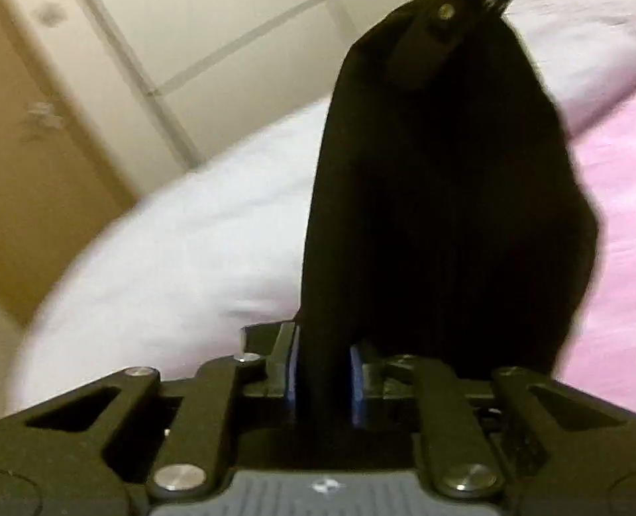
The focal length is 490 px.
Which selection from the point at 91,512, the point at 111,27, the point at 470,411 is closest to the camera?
the point at 91,512

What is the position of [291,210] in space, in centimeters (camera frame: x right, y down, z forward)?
(-4.5, -7.9, 82.8)

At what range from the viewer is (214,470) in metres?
0.066

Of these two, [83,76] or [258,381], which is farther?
[83,76]

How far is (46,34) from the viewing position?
5.752ft

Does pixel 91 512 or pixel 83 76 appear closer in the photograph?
pixel 91 512

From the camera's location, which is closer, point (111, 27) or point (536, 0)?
point (536, 0)

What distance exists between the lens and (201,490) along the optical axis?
6.2 centimetres

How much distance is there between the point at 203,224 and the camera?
2.854ft

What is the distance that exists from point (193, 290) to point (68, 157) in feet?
5.038

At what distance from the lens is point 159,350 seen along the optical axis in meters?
0.702

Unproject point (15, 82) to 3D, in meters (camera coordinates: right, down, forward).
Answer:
(-1.288, -0.724, 1.719)

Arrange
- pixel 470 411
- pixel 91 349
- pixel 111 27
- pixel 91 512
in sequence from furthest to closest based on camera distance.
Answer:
1. pixel 111 27
2. pixel 91 349
3. pixel 470 411
4. pixel 91 512

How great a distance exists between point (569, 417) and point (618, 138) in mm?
865

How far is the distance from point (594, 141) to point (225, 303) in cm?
69.7

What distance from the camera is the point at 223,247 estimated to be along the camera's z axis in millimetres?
813

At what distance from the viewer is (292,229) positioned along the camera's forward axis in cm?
79.0

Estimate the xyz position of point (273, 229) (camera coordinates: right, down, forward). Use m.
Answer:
(-0.073, -0.046, 0.805)

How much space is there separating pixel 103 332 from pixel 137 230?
0.779 feet

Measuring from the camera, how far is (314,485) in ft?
0.207

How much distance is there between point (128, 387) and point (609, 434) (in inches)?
3.39

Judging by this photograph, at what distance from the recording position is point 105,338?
756mm

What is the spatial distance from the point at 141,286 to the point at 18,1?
5.672 ft
